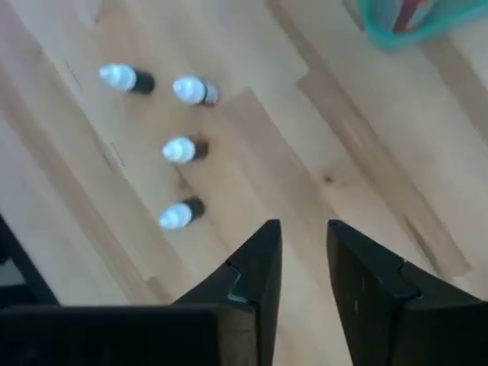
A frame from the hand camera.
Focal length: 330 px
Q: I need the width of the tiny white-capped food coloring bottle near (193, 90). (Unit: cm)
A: About 1.8 cm.
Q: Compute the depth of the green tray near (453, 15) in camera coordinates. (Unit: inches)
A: 6.6 in.
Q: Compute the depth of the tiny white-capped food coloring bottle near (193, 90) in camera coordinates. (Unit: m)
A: Roughly 0.224 m from the viewpoint.
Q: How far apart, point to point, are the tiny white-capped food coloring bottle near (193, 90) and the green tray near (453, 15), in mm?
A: That's roughly 159 mm.
